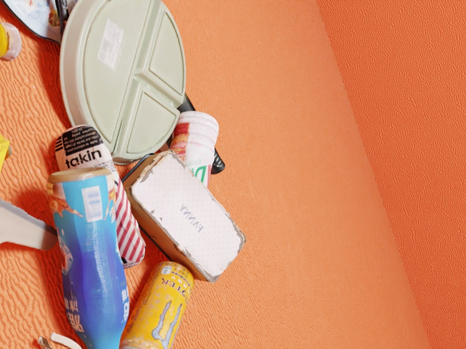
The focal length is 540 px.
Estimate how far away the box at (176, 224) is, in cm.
68.2
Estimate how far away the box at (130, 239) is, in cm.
60.1
